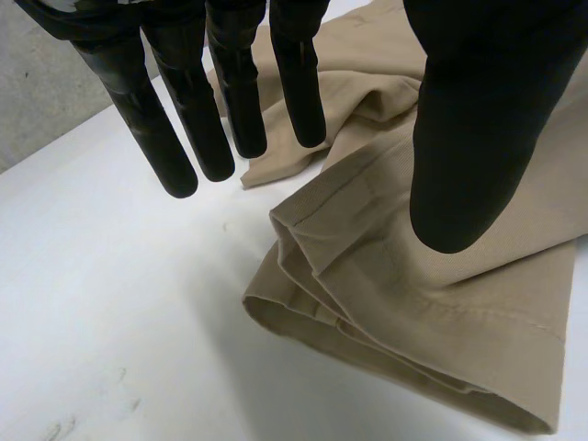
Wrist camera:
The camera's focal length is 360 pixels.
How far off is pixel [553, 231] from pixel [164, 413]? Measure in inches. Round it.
8
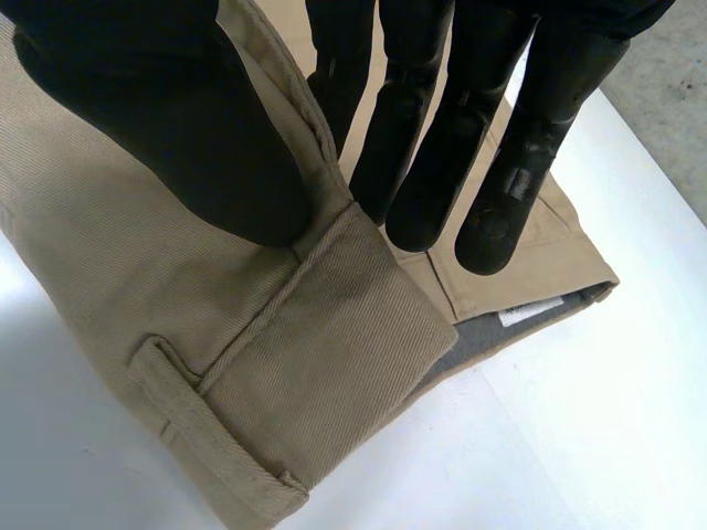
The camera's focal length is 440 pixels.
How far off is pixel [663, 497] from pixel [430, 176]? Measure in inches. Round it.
11
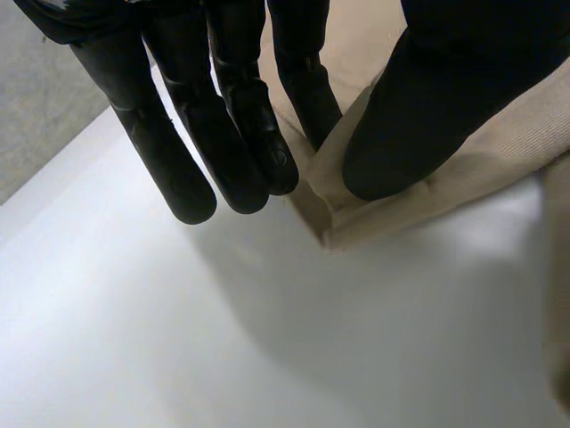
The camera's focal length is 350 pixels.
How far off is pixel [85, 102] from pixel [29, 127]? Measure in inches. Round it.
3
